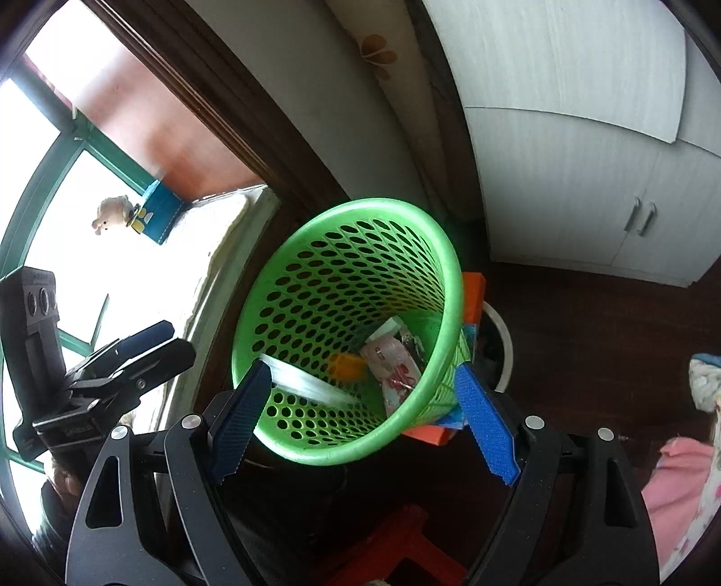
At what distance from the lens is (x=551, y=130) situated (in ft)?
0.98

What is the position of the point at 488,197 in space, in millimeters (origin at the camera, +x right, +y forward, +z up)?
(259, 507, 193)

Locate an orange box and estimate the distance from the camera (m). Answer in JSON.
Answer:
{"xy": [473, 289], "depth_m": 0.449}

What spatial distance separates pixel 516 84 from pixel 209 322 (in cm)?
51.2

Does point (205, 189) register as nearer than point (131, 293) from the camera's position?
Yes

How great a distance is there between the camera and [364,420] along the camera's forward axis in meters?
0.37

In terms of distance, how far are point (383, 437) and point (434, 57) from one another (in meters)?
0.59

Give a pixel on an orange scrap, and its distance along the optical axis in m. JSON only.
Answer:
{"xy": [345, 365], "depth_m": 0.420}

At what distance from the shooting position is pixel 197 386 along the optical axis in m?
0.28

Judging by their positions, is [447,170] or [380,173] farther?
[447,170]

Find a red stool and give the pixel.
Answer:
[397,541]

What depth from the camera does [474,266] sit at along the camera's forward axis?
29.55 inches

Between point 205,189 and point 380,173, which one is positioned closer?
point 205,189

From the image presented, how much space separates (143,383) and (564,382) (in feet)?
2.45

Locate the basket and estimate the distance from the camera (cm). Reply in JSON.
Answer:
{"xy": [343, 289], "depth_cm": 41.2}

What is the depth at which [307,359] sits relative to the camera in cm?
39.0

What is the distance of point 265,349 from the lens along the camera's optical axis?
33.5 cm

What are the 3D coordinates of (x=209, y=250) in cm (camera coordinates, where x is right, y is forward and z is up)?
(-19.9, 31.8, 5.2)

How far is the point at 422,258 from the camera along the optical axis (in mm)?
307

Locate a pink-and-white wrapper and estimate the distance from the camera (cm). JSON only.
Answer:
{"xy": [392, 361], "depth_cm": 41.7}

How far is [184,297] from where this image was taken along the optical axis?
0.31 m

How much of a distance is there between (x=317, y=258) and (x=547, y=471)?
34.8cm
